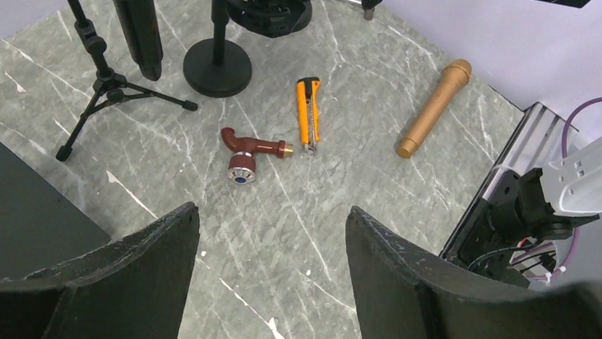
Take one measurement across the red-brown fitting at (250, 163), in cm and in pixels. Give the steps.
True size ≈ 6.8 cm
Edges: (246, 183), (257, 139)
Size in the image = √((257 - 246)² + (183 - 139)²) = 45 px
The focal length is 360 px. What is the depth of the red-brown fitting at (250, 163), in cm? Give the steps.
Distance from the camera = focal length × true size / size in the image = 360 × 6.8 / 45 = 54.4 cm
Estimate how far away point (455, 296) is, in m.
0.055
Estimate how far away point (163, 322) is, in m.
0.106
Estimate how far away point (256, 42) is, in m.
0.618
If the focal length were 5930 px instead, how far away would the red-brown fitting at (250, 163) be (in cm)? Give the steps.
Distance from the camera = focal length × true size / size in the image = 5930 × 6.8 / 45 = 896.1 cm
